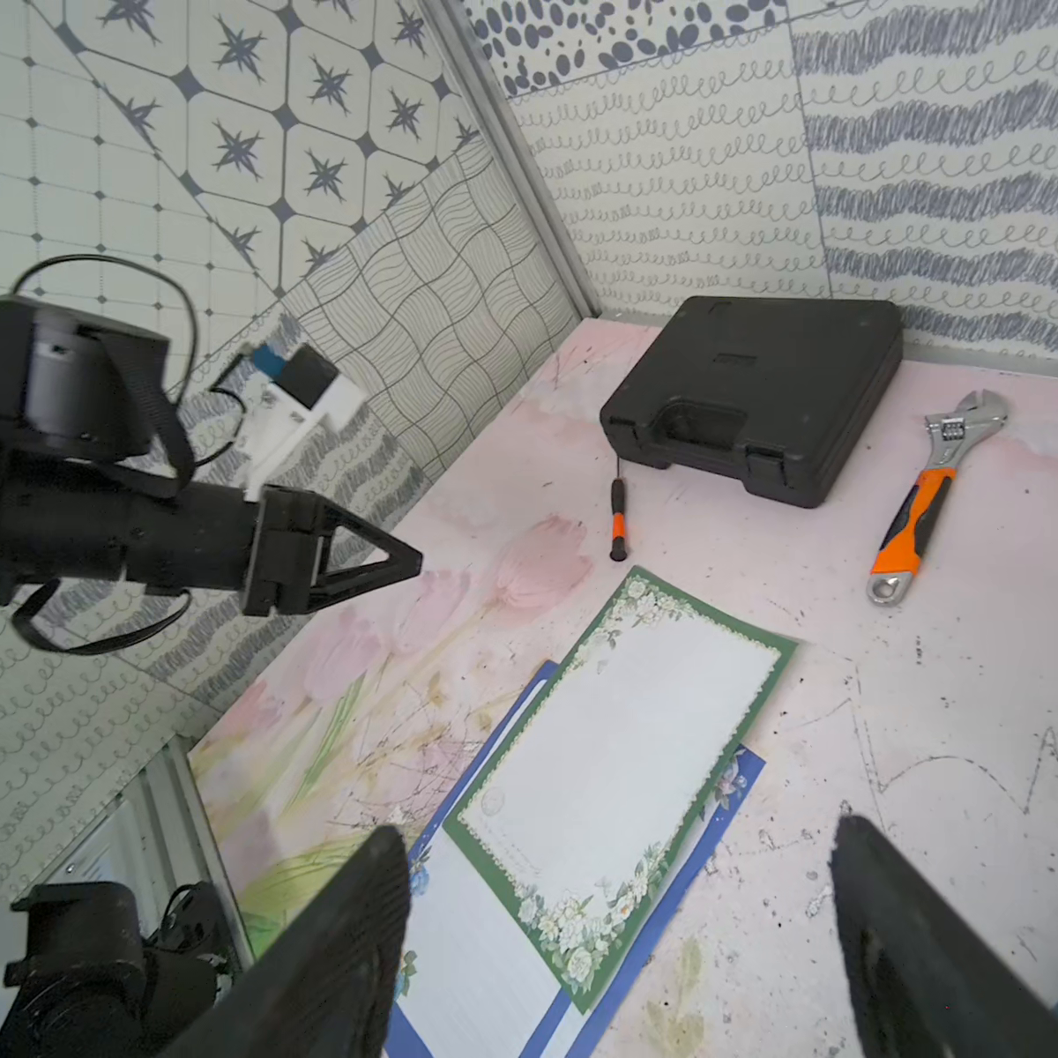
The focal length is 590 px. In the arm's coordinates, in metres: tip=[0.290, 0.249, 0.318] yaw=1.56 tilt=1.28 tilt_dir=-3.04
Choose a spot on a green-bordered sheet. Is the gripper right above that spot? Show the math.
Green-bordered sheet: at (569, 821)
Where the gripper would land: below the picture
Offset right in the picture ≈ -0.152 m
Offset up in the picture ≈ 0.126 m
Picture right, in the arm's axes = (cos(yaw), sin(yaw)) = (cos(1.56), sin(1.56)) = (0.011, 1.000)
Picture up, in the arm's axes = (-sin(yaw), cos(yaw)) = (-1.000, 0.011)
Move = offset right * picture right + offset up * picture up = -0.152 * (0.011, 1.000) + 0.126 * (-1.000, 0.011) = (-0.128, -0.151) m
New position = tip + move = (0.290, 0.249) + (-0.128, -0.151) = (0.162, 0.098) m
Length of the move = sqrt((-0.128)^2 + (-0.151)^2) = 0.198 m
Lined up (within 0.02 m)? 0.198 >= 0.02, so no
